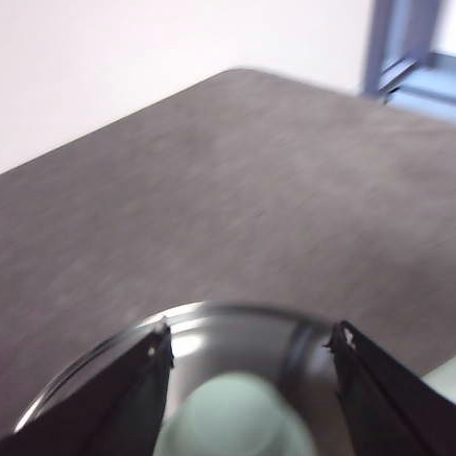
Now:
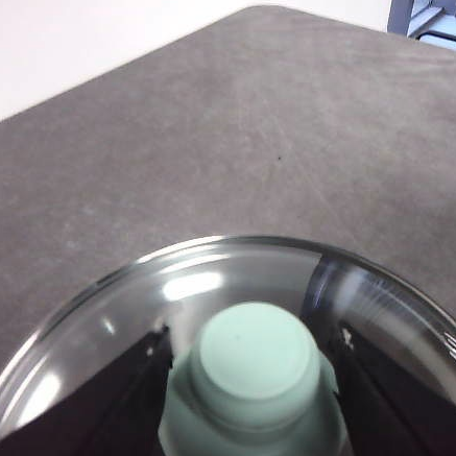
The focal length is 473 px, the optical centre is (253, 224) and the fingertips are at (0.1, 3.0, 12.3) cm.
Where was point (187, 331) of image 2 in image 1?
[176, 389]
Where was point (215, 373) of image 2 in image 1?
[202, 436]
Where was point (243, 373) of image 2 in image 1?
[225, 436]
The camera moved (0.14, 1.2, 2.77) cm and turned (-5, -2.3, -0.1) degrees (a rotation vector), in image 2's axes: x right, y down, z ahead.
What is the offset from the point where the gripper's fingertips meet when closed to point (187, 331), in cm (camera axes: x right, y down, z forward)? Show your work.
Match in image 1: (176, 389)
Lens distortion: small, but the shift is too small to rely on once the turn is undone
Estimated depth ~ 18.4 cm
Right of the camera = (x - centre x) * depth / focal length = (187 - 253) * 18.4 / 473 = -2.6 cm
Down from the camera = (y - centre y) * depth / focal length = (331 - 224) * 18.4 / 473 = 4.2 cm
Offset = (right, down, depth) - fingertips = (-2.6, 4.2, 18.4) - (0.1, 3.0, 12.3) = (-2.7, 1.2, 6.1) cm
Between the fingers? no
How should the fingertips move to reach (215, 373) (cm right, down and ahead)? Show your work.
Match in image 1: (202, 436)
Lens distortion: small, but the shift is too small to rely on once the turn is undone
Estimated depth ~ 10.7 cm
Right of the camera = (x - centre x) * depth / focal length = (215 - 253) * 10.7 / 473 = -0.9 cm
Down from the camera = (y - centre y) * depth / focal length = (373 - 224) * 10.7 / 473 = 3.4 cm
Offset = (right, down, depth) - fingertips = (-0.9, 3.4, 10.7) - (0.1, 3.0, 12.3) = (-1.0, 0.4, -1.6) cm
Between the fingers? yes
